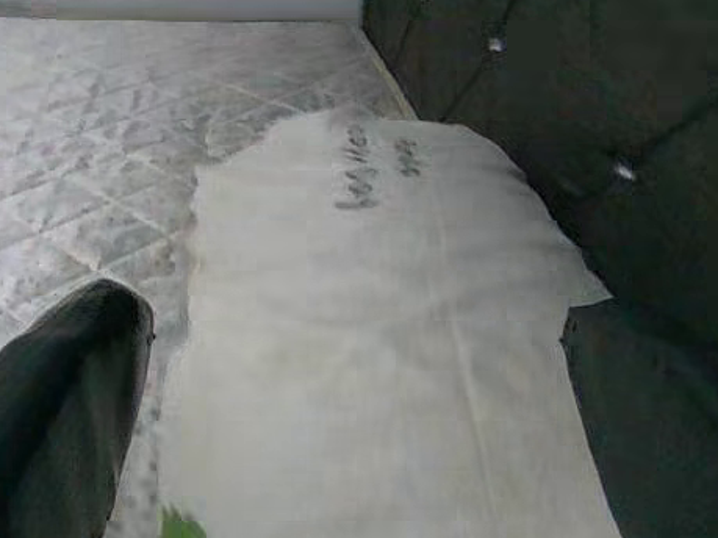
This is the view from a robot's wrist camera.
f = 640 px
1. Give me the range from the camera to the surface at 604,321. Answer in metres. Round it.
Depth: 0.09m.
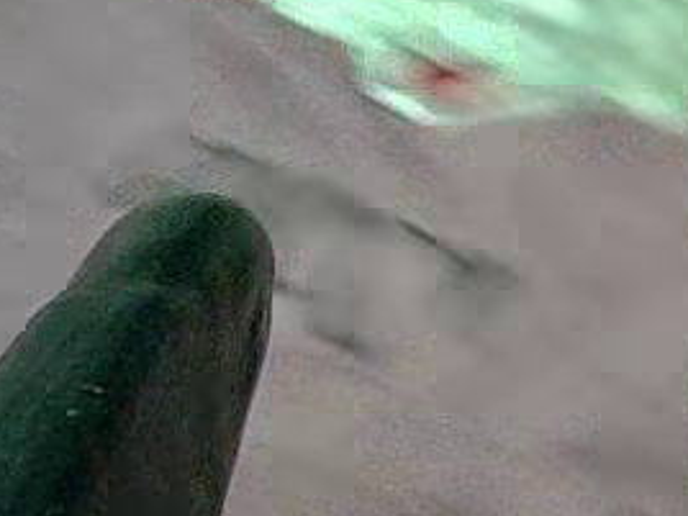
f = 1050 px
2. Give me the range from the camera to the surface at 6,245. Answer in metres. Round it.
Depth: 0.36m.
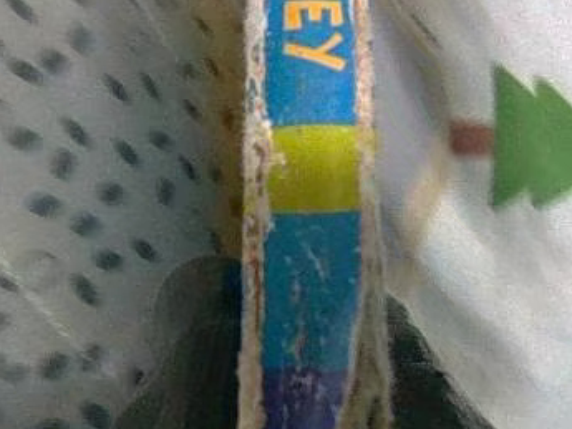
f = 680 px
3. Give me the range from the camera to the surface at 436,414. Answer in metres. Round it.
Depth: 0.07m.
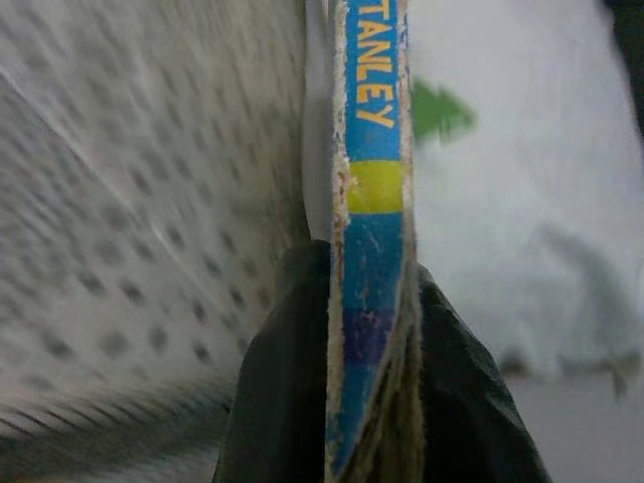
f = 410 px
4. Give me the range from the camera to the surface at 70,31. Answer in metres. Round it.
Depth: 0.15m.
